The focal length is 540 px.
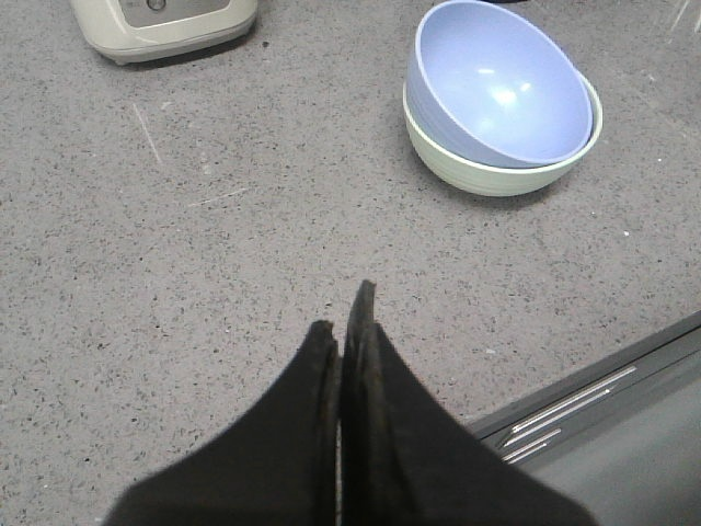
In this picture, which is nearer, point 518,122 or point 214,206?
point 214,206

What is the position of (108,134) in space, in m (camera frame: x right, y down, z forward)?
(-0.188, -0.081, 0.419)

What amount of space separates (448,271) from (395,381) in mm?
267

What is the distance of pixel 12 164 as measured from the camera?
400mm

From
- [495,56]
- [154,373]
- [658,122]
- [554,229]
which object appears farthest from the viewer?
[658,122]

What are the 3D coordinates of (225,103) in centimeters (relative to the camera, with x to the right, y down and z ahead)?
(-10.3, -11.1, 44.1)

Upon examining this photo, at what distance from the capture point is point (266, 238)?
0.36 metres

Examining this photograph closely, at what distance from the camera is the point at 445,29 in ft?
1.21

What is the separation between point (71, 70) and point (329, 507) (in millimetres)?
487

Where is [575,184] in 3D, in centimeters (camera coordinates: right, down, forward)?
(16.4, -4.0, 39.6)

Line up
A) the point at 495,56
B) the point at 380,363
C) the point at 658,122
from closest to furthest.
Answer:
the point at 380,363, the point at 495,56, the point at 658,122

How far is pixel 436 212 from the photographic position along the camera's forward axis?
0.38 metres

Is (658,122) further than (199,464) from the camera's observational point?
Yes

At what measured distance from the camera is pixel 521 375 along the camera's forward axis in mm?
313

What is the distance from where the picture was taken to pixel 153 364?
0.31 metres

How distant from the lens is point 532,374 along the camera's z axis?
0.31m

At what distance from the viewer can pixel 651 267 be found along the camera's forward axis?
1.165 feet

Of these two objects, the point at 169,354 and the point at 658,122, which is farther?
the point at 658,122

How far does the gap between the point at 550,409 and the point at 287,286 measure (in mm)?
171

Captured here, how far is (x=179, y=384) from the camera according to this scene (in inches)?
12.08

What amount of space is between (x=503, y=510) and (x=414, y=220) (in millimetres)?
322

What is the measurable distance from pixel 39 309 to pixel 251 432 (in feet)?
1.03

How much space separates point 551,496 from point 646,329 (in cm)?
31.3
